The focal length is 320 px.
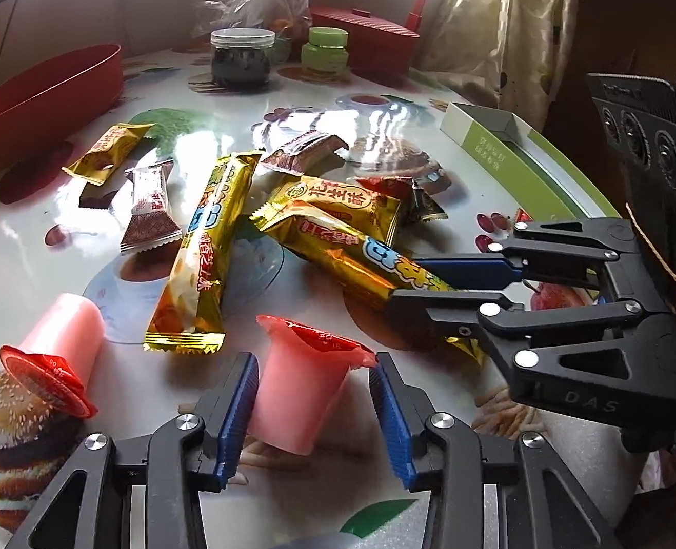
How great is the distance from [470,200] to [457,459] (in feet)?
0.734

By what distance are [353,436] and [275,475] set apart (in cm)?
3.6

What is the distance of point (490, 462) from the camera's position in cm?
6.5

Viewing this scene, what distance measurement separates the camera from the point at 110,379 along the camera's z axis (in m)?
0.105

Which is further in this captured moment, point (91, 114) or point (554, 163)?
point (554, 163)

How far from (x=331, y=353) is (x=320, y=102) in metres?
0.282

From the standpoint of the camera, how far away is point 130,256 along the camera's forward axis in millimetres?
141

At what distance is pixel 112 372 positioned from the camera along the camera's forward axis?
4.18 inches

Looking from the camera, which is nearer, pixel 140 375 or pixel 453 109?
pixel 140 375

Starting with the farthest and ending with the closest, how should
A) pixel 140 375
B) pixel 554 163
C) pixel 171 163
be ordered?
pixel 554 163 > pixel 171 163 > pixel 140 375

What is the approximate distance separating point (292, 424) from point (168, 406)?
56 mm

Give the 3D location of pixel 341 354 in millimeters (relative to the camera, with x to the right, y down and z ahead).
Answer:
(1, 25, 98)

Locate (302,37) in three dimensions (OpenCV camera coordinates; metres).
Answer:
(-0.042, -0.347, 0.364)

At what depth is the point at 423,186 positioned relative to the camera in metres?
0.235

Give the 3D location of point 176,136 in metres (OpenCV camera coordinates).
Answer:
(-0.127, -0.112, 0.210)

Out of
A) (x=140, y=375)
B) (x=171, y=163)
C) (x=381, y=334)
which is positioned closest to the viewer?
(x=140, y=375)

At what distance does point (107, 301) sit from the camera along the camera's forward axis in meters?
0.124

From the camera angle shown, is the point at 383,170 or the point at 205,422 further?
the point at 383,170

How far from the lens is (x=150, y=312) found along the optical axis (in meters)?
0.127

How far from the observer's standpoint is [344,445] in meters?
0.117

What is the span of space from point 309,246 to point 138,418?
110 millimetres

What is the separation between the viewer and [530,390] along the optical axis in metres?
0.086

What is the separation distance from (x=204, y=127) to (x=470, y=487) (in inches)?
10.95
